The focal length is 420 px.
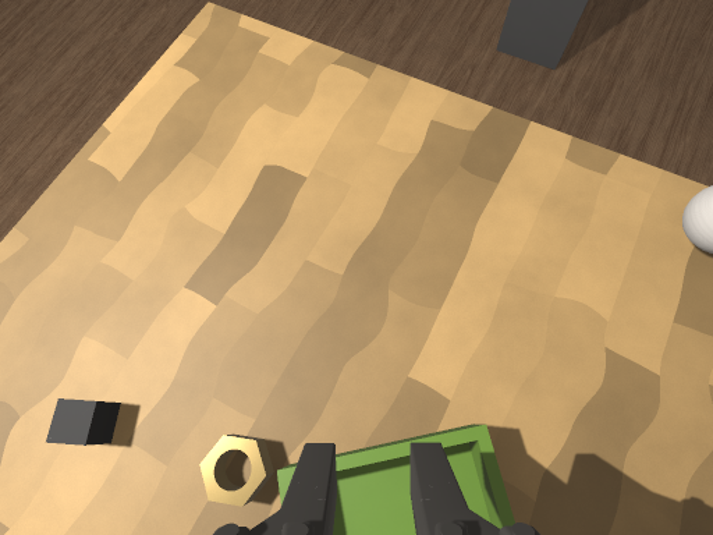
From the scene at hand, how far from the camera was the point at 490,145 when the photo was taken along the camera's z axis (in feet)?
0.985

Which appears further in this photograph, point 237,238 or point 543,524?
point 237,238

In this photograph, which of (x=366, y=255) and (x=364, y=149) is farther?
(x=364, y=149)

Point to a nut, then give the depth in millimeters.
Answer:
[219, 475], 229 millimeters

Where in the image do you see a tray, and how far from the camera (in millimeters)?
(386,484), 229 millimeters

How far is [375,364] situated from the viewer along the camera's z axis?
0.254 meters

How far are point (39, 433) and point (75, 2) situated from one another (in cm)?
205.2

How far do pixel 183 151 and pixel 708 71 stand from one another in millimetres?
1719

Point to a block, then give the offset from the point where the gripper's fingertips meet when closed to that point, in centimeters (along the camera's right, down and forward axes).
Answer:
[82, 422], offset (-15.6, 2.3, 10.2)

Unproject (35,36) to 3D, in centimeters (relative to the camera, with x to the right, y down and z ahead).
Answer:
(-123.7, -88.9, 162.3)

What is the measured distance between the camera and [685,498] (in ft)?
0.720

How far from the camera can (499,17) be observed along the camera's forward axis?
149.3cm

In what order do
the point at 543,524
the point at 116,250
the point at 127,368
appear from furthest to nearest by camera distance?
the point at 116,250 > the point at 127,368 > the point at 543,524

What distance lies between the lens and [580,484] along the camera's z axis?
225 mm

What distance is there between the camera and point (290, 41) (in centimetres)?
34.8

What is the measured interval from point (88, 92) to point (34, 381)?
1.613m

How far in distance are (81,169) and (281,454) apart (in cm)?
25.7

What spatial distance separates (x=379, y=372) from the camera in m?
0.252

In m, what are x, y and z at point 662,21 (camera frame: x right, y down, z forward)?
(1.042, -0.838, 1.436)

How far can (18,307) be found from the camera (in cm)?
28.3
